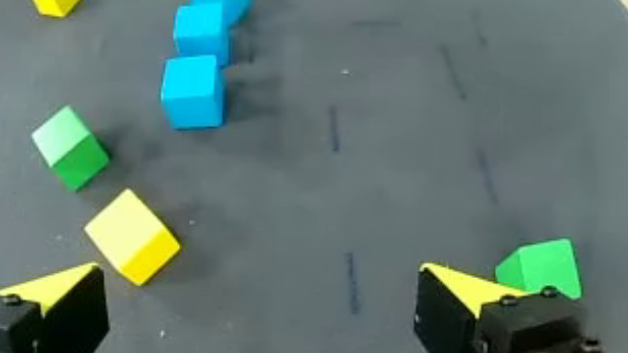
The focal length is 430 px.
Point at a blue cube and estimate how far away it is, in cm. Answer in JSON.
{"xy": [192, 92], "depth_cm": 22.9}
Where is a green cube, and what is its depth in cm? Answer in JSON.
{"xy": [70, 149], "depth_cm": 21.3}
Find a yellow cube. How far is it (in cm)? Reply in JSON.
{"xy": [129, 235], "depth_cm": 18.3}
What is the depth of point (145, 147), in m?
0.246
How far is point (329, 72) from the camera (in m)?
0.270
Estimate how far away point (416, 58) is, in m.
0.272
